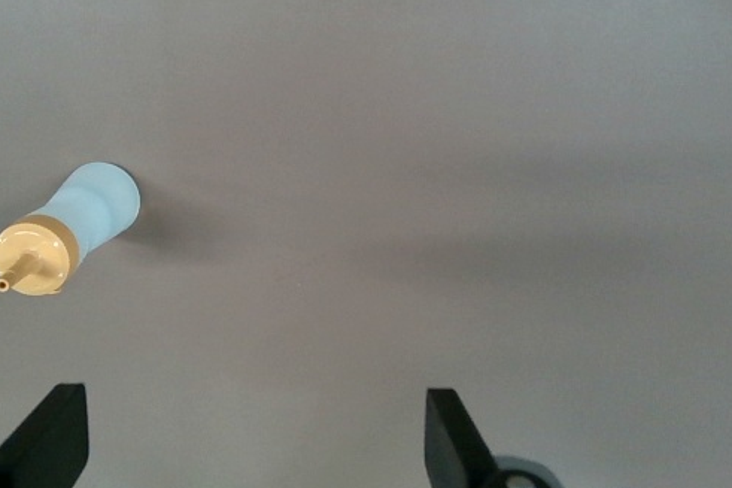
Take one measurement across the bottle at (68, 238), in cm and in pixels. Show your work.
Actual size ≈ 4.7 cm
Edges: (40, 208), (85, 256)
Size in the image = √((85 - 40)² + (256 - 208)²) = 66 px
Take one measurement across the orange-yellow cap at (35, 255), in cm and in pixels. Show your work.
Actual size ≈ 5.5 cm
Edges: (35, 215), (35, 294)
Size in the image = 294 - 215 = 79 px
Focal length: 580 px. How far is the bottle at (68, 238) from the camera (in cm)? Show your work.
Depth = focal length × actual size / size in the image = 580 × 4.7 / 66 = 41.3 cm
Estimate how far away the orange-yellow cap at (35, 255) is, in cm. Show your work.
Depth = focal length × actual size / size in the image = 580 × 5.5 / 79 = 40.4 cm
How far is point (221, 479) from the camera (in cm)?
62.4
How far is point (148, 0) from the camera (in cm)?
49.6
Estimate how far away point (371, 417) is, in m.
0.604
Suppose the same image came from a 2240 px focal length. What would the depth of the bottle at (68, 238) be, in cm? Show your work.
Depth = focal length × actual size / size in the image = 2240 × 4.7 / 66 = 159.5 cm
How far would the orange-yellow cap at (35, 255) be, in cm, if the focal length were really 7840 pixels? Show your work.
Depth = focal length × actual size / size in the image = 7840 × 5.5 / 79 = 545.8 cm
